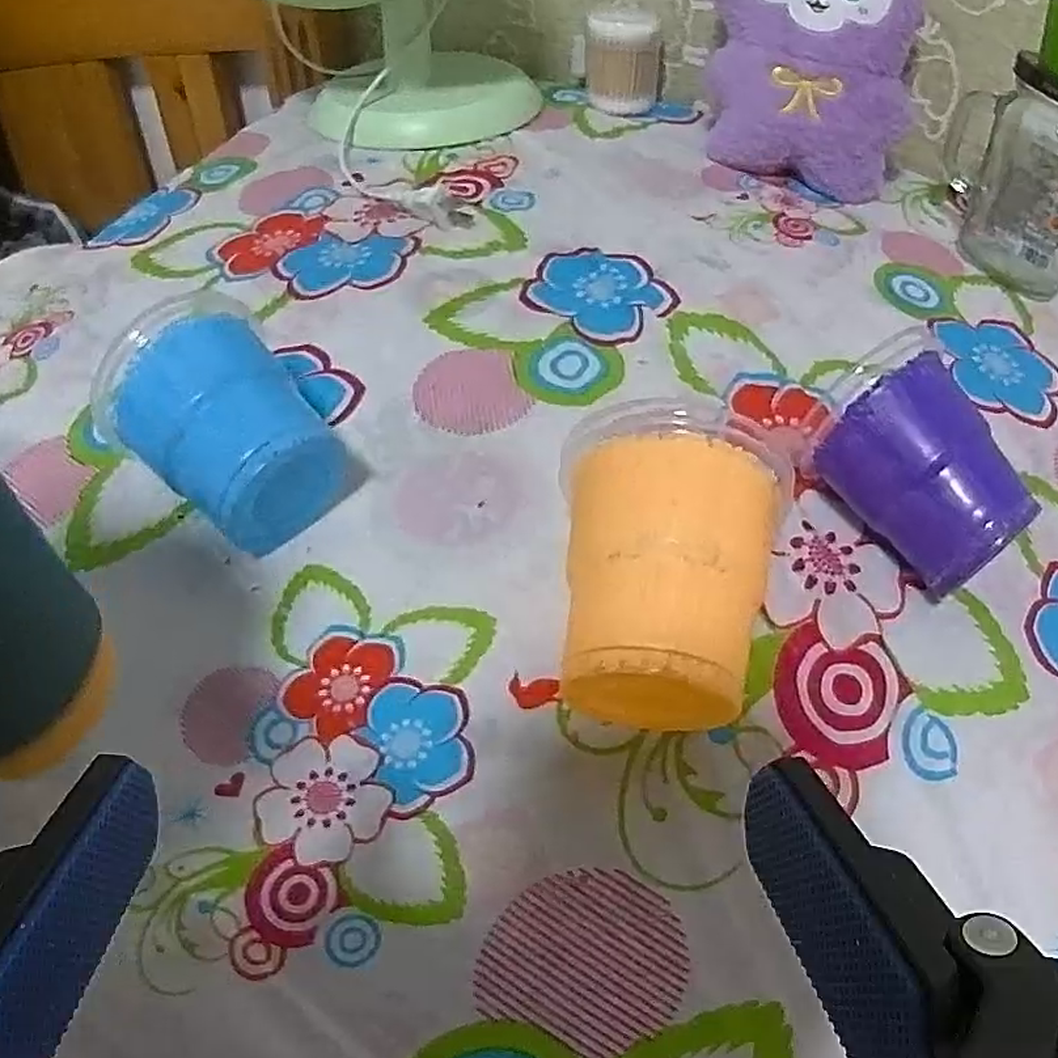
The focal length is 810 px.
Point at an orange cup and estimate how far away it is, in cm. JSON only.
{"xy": [667, 568], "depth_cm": 21.3}
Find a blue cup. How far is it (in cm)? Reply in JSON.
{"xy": [228, 437], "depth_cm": 26.3}
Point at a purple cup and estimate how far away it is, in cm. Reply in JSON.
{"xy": [929, 470], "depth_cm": 23.9}
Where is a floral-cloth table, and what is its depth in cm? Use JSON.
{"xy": [588, 961], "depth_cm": 20.1}
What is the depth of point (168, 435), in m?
0.27
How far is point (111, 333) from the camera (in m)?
0.39
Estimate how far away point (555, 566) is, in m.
0.28
